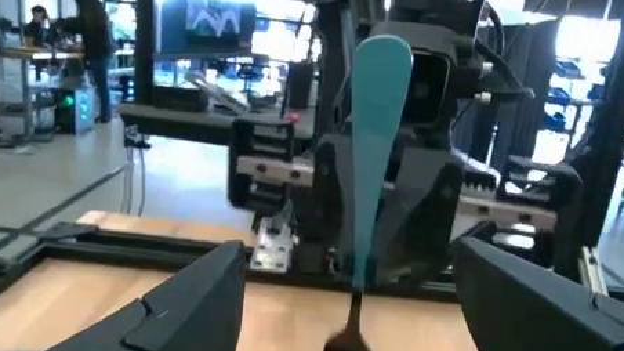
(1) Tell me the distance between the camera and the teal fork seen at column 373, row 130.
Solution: I'd say 14.6 cm.
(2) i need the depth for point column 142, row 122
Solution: About 101.3 cm from the camera.
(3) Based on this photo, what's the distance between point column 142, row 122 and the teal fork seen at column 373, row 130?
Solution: Estimated: 96.3 cm.
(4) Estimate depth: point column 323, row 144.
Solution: The camera is 22.7 cm from point column 323, row 144.
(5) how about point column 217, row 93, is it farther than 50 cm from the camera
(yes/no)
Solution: yes
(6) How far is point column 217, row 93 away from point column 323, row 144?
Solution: Approximately 90.9 cm.
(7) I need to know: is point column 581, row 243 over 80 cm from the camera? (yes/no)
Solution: no
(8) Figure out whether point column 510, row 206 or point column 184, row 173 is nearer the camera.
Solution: Point column 510, row 206, it seems.
